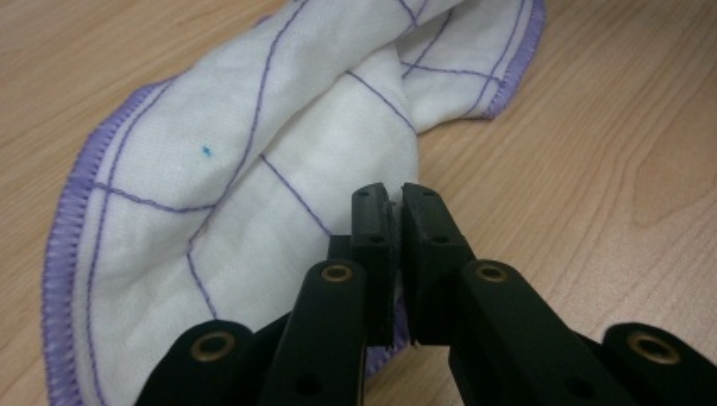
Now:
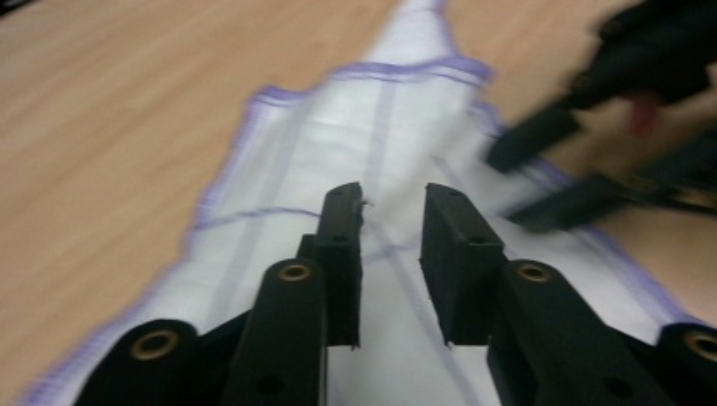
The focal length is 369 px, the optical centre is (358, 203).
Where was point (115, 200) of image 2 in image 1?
[146, 44]
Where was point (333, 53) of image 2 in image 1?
out of view
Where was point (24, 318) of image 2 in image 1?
[60, 138]
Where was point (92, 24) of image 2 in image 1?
out of view
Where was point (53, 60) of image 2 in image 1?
out of view
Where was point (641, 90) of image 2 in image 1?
moved
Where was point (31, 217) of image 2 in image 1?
[64, 56]
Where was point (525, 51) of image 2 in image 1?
out of view
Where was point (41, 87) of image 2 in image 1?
out of view
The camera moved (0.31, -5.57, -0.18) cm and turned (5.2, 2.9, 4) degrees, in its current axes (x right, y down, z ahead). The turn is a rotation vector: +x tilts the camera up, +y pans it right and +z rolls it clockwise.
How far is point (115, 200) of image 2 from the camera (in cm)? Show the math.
Same point in image 1: (146, 44)
Lens distortion: small
Corrected for the turn = (146, 44) rotated by (-5.2, -2.9, -4) degrees = (118, 94)
Disparity in y = 94 − 200 = -106 px
Pixels from centre = 94 − 203 = -109 px
Depth = (focal length × move down − pixels from centre × move ahead) / disparity = (369 × (-5.57) − (-109) × (-0.18)) / (-106) = (-2055.33 − 19.62) / (-106) = -2074.95 / (-106) = 19.6 cm
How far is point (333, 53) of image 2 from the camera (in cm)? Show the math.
Same point in image 1: out of view, so can't triangulate
Estimated depth ≈ 24.3 cm
